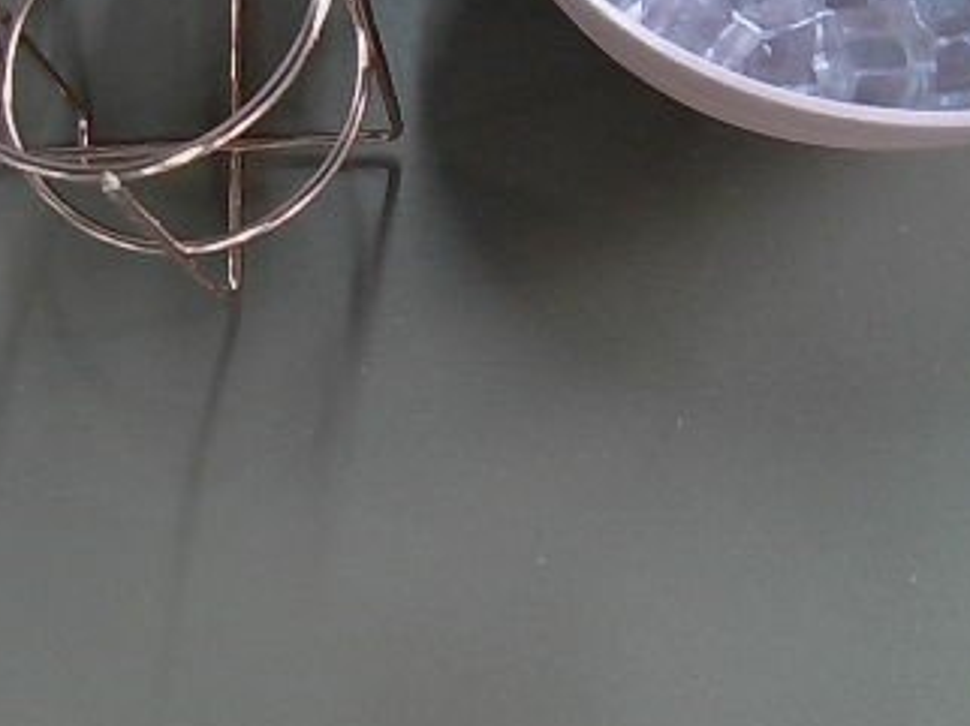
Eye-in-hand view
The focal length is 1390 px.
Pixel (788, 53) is 0.061 m above the table.
